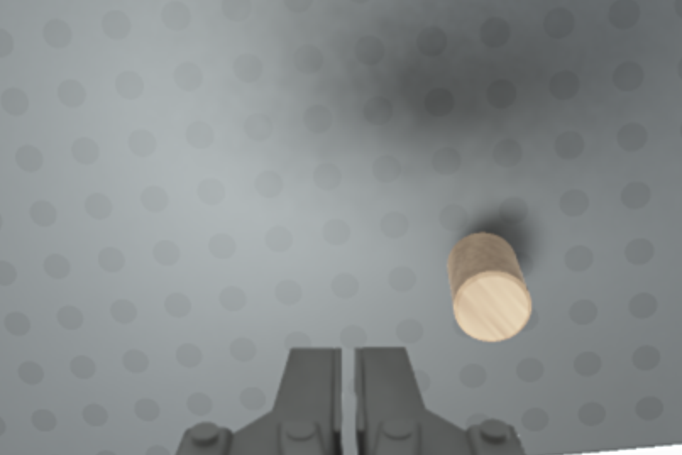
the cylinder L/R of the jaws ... right
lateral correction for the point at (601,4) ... 0.074 meters right
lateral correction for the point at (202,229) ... 0.046 meters left
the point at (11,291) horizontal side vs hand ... left
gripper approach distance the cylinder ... 0.077 meters
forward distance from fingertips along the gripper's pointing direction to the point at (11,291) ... 0.118 meters
